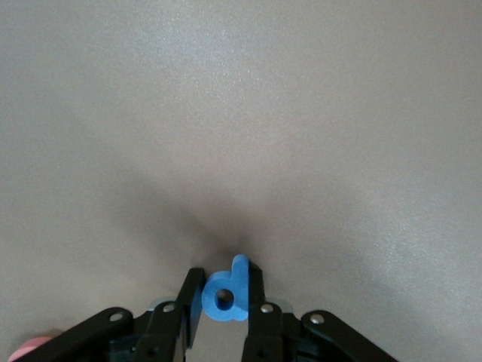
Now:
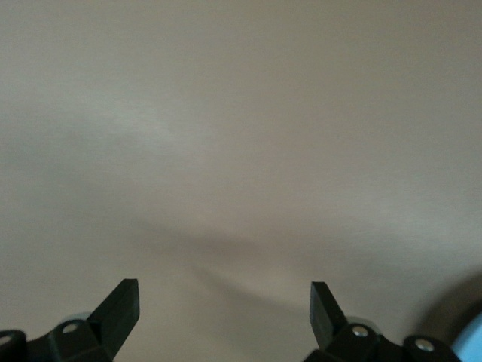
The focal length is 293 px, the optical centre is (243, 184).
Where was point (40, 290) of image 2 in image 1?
[373, 295]
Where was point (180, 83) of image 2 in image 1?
out of view
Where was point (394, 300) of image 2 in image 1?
out of view
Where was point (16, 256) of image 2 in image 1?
[363, 240]
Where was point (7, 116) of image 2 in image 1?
[446, 30]
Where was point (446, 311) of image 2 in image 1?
out of view
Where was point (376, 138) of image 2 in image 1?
out of view
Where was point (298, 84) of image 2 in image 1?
out of view
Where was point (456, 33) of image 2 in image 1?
out of view
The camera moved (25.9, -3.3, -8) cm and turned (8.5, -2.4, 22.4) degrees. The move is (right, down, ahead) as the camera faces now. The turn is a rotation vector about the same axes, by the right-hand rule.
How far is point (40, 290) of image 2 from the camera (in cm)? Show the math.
Same point in image 1: (373, 295)
Lens distortion: small
Corrected for the turn = (373, 295) rotated by (-8.5, 2.4, -22.4) degrees = (440, 283)
Disparity in x = 440 - 40 = 400 px
Pixels from centre = 440 - 243 = 197 px
Depth = (focal length * move right - pixels from centre * move ahead) / disparity = (293 * 25.9 - 197 * (-8)) / 400 = (7588.7 - (-1576)) / 400 = 9164.7 / 400 = 22.9 cm
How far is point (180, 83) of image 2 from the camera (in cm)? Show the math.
Same point in image 1: out of view, so can't triangulate
Depth by eye ≈ 22.5 cm
